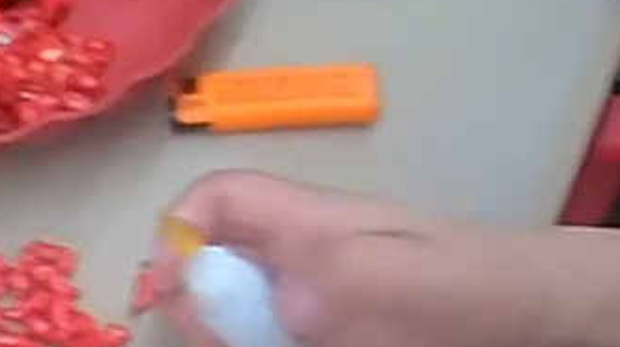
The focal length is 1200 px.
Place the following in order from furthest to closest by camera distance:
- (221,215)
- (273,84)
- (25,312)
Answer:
(273,84) → (25,312) → (221,215)

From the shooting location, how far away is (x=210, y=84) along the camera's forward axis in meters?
0.461

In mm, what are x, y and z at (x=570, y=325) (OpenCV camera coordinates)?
(82, 48, 389)

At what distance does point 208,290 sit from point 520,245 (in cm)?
10.0

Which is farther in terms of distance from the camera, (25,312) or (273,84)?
(273,84)

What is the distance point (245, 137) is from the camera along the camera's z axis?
46.1cm

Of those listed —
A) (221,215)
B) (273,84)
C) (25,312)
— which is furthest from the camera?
(273,84)

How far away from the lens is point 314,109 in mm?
461

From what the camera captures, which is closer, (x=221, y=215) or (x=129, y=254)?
(x=221, y=215)

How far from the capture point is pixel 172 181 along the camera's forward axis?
45.2cm

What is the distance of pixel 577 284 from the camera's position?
15.16 inches

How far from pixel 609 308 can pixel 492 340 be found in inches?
1.62

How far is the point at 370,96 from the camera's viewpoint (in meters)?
0.463

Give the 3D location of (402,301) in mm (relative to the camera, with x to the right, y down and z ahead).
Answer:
(26, 37, 349)

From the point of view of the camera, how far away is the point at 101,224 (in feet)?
1.448

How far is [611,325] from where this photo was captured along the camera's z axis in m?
0.395

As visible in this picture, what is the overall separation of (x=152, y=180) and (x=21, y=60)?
6.7 centimetres

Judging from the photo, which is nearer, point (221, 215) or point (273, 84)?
point (221, 215)

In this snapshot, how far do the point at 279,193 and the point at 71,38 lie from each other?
136 millimetres

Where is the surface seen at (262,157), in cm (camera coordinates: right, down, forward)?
(-1.8, -0.6, 46.4)

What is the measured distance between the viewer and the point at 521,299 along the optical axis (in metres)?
0.370

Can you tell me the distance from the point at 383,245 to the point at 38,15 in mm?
194

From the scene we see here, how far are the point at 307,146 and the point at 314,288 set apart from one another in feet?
0.426
